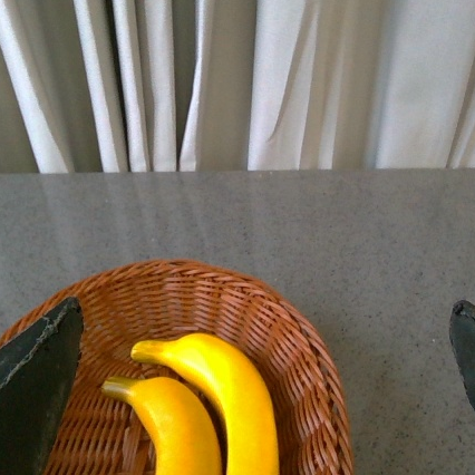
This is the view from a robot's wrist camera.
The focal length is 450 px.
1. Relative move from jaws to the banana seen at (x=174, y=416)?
left: 1.7 inches, down: 7.1 inches, forward: 4.0 inches
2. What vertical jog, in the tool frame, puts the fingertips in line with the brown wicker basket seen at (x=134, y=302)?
down: 7.1 inches
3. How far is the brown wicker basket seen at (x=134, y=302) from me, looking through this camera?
around 14.6 inches
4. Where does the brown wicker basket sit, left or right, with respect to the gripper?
left
